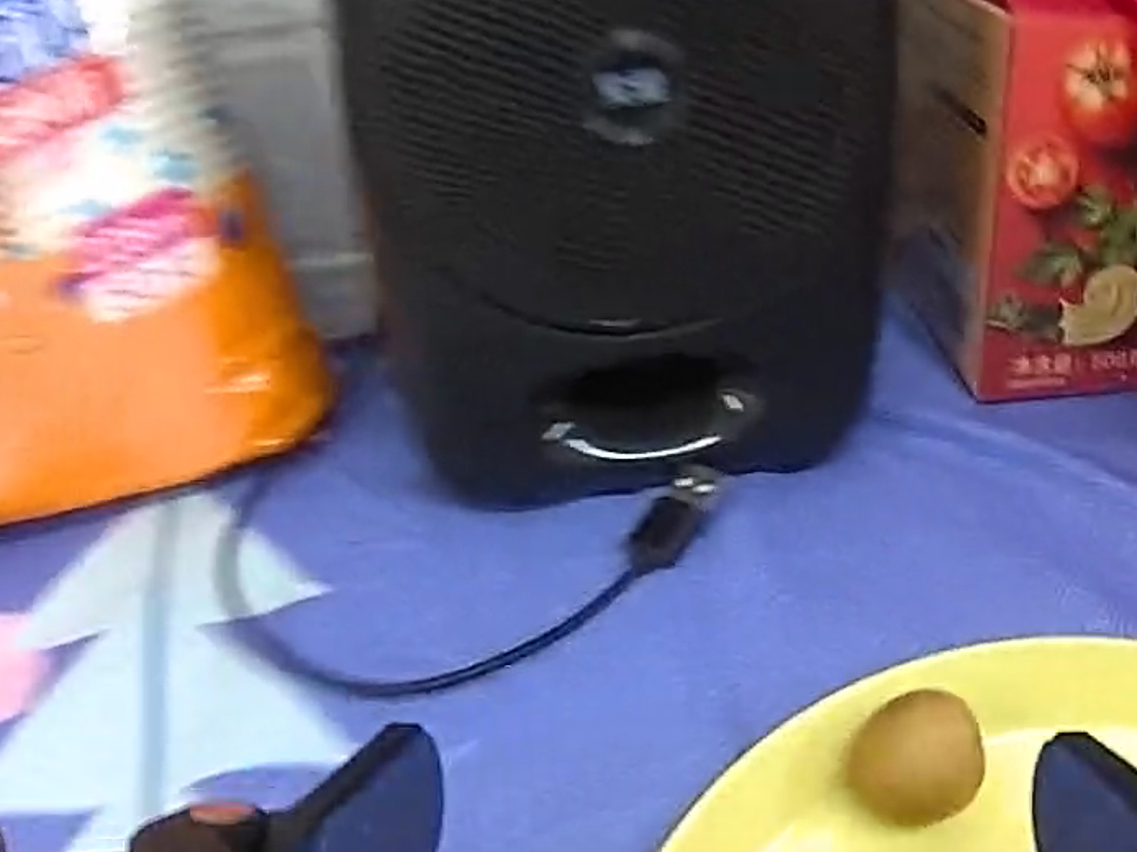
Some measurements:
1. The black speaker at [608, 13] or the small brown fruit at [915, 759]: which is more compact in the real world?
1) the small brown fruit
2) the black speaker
1) the small brown fruit
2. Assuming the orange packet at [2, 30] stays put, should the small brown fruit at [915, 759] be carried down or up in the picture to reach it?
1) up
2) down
1) up
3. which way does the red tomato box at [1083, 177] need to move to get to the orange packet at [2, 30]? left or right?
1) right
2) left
2) left
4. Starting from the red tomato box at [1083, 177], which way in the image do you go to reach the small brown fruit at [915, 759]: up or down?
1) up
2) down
2) down
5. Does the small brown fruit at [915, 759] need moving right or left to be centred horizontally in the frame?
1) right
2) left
2) left
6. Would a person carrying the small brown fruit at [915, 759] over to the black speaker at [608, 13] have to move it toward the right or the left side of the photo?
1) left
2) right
1) left
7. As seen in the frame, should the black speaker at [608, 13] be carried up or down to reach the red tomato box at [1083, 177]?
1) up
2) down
2) down
